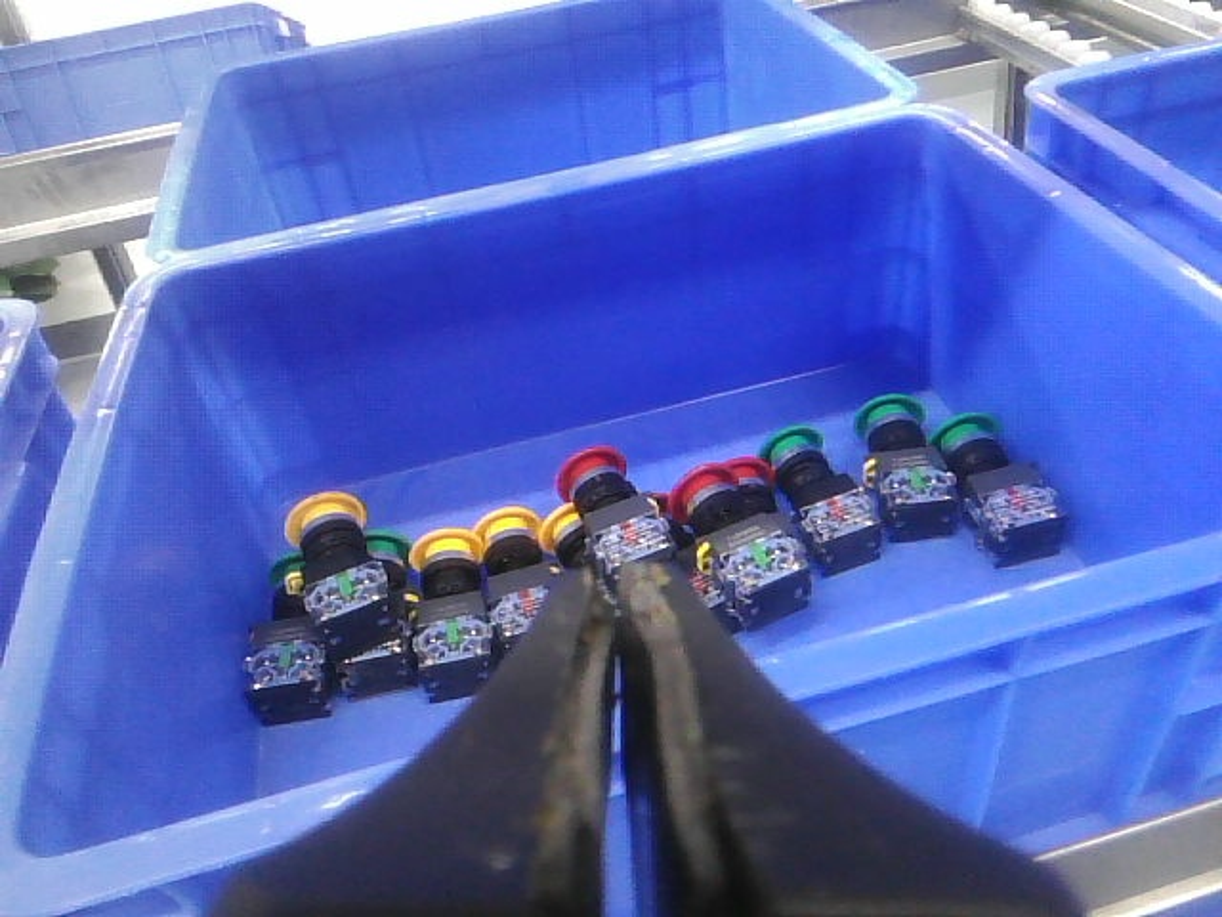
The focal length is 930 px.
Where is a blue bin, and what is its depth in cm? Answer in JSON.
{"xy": [354, 128], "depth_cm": 75.2}
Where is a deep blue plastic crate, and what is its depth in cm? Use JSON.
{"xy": [35, 421], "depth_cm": 42.4}
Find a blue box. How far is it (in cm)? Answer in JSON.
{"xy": [83, 86], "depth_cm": 132.8}
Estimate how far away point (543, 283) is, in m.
0.506
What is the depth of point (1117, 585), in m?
0.256
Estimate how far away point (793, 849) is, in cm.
6.3
